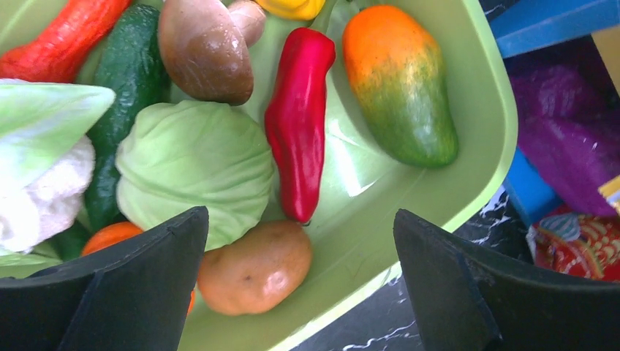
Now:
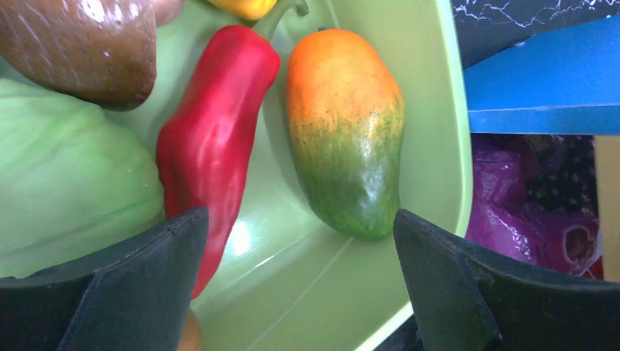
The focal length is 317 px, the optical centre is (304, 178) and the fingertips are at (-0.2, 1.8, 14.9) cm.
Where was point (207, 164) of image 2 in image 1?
[295, 126]
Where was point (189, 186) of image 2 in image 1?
[286, 143]
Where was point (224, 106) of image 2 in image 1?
[298, 86]
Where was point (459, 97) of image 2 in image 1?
[483, 29]
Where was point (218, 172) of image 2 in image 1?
[304, 131]
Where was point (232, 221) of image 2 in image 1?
[321, 165]
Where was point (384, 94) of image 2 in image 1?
[415, 46]
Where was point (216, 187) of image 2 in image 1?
[305, 141]
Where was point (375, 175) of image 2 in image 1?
[421, 113]
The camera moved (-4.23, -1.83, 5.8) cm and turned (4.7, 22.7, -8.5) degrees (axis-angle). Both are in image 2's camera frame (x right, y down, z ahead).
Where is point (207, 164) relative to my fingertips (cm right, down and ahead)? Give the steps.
In image 1: (295, 126)
Lens distortion: small
With the camera's turn undone = (295, 126) rotated by (-4.7, -22.7, 8.5) degrees = (169, 138)
Disparity in x = 169 - 207 = -38 px
Pixels from centre = 169 - 304 = -135 px
Depth = (focal length · move right - pixels from centre · move ahead) / disparity = (317 · (-4.23) - (-135) · 5.8) / (-38) = (-1340.91 - (-783)) / (-38) = -557.91 / (-38) = 14.7 cm
Right of the camera = (x - centre x) · depth / focal length = (207 - 304) · 14.7 / 317 = -4.5 cm
Down from the camera = (y - centre y) · depth / focal length = (164 - 178) · 14.7 / 317 = -0.6 cm
Offset = (right, down, depth) - fingertips = (-4.5, -0.6, 14.7) - (-0.2, 1.8, 14.9) = (-4.3, -2.4, -0.2) cm
Between the fingers? no
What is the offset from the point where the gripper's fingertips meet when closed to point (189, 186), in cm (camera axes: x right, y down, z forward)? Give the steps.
In image 1: (286, 143)
Lens distortion: small
With the camera's turn undone = (286, 143) rotated by (-4.7, -22.7, 8.5) degrees = (155, 155)
Disparity in x = 155 - 189 = -34 px
Pixels from centre = 155 - 304 = -149 px
Depth = (focal length · move right - pixels from centre · move ahead) / disparity = (317 · (-4.23) - (-149) · 5.8) / (-34) = (-1340.91 - (-864.2)) / (-34) = -476.71 / (-34) = 14.0 cm
Right of the camera = (x - centre x) · depth / focal length = (189 - 304) · 14.0 / 317 = -5.1 cm
Down from the camera = (y - centre y) · depth / focal length = (186 - 178) · 14.0 / 317 = 0.4 cm
Offset = (right, down, depth) - fingertips = (-5.1, 0.4, 14.0) - (-0.2, 1.8, 14.9) = (-4.9, -1.4, -0.9) cm
Between the fingers? maybe
